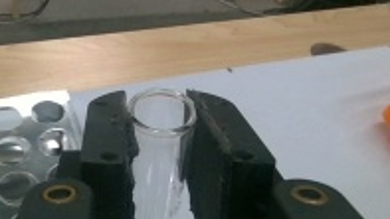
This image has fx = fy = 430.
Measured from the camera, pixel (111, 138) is 3.5 in away.
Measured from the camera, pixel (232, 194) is 3.3 in away.
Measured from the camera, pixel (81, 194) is 2.8 in away.
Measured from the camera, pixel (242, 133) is 3.6 in away.
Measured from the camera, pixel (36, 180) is 7.6 in away.
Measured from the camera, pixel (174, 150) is 3.9 in away.
